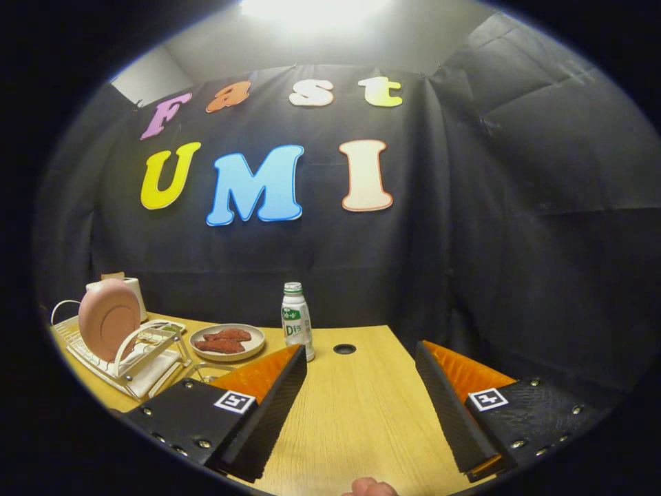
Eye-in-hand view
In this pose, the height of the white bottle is 196 millimeters.
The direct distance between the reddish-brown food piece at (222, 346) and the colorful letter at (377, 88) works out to 1176 millimeters.
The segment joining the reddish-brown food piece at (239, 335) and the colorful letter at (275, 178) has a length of 552 millimeters.
